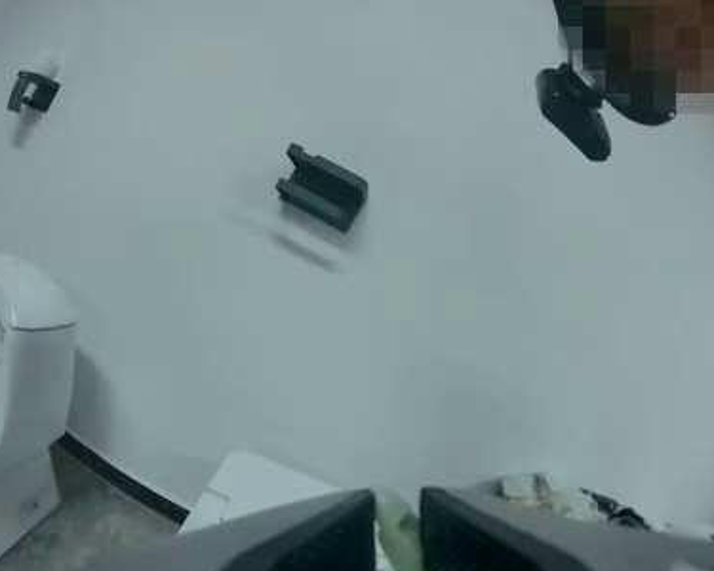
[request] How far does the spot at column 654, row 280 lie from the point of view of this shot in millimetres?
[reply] 606 mm
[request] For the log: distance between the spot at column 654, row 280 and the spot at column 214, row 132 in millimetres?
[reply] 1257 mm
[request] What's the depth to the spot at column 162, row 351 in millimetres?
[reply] 665 mm
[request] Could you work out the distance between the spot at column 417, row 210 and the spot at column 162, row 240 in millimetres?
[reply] 613 mm
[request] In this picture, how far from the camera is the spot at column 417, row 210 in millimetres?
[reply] 640 mm
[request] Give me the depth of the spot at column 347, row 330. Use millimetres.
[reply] 649 mm
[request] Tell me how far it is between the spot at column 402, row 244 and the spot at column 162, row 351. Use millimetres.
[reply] 653 mm
